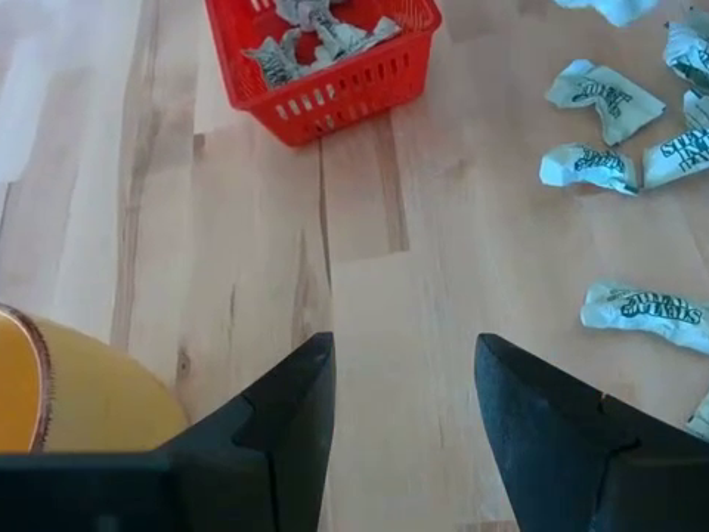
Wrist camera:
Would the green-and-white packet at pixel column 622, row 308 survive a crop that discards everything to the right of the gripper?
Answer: no
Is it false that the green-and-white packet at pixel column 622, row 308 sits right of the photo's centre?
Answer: no
